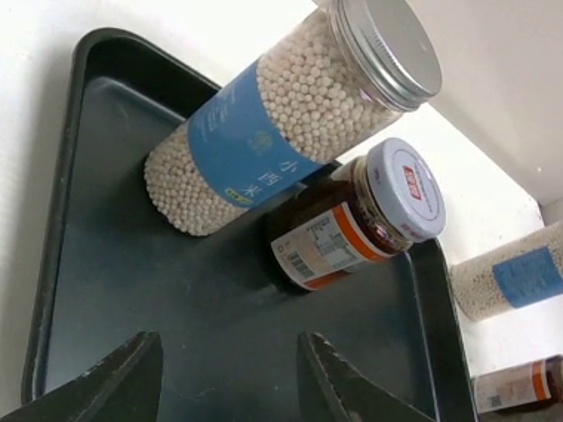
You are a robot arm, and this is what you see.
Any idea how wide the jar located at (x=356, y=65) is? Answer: Just about 2.1 inches.
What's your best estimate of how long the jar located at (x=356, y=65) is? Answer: It's 6.1 inches long.
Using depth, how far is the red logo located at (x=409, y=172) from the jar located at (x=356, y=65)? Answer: Estimated: 4.5 inches.
